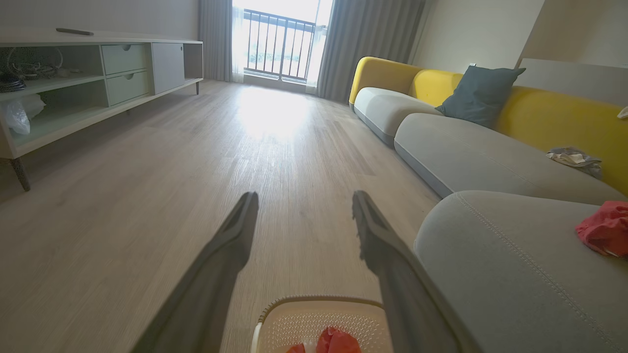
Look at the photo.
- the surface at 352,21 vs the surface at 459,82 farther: the surface at 352,21
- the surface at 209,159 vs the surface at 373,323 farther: the surface at 209,159
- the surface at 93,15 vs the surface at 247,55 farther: the surface at 247,55
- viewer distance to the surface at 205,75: 3.23 meters
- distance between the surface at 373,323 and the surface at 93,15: 2.09 meters
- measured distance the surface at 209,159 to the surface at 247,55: 2.64 meters
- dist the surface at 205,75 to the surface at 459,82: 2.99 meters
